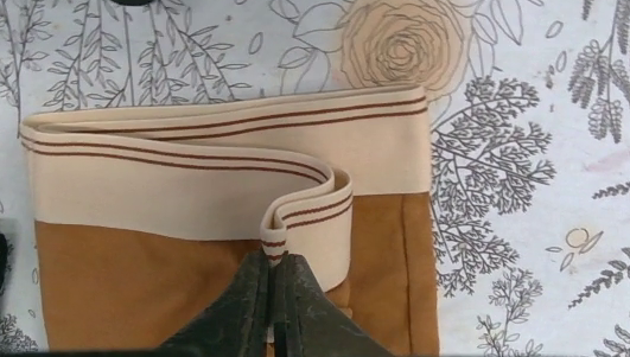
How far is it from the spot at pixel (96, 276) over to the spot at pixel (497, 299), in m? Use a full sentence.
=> The straight-line distance between the spot at pixel (96, 276) and the spot at pixel (497, 299) is 0.152 m.
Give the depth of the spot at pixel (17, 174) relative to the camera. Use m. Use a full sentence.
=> The camera is separated from the spot at pixel (17, 174) by 0.194 m.
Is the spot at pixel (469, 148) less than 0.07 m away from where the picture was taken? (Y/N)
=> N
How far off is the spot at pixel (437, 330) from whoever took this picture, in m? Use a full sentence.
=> The spot at pixel (437, 330) has a depth from the camera of 0.191 m.
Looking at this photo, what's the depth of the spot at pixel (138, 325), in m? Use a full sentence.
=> Seen from the camera, the spot at pixel (138, 325) lies at a depth of 0.195 m.
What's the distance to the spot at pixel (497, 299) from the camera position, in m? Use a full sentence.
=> The spot at pixel (497, 299) has a depth from the camera of 0.193 m.
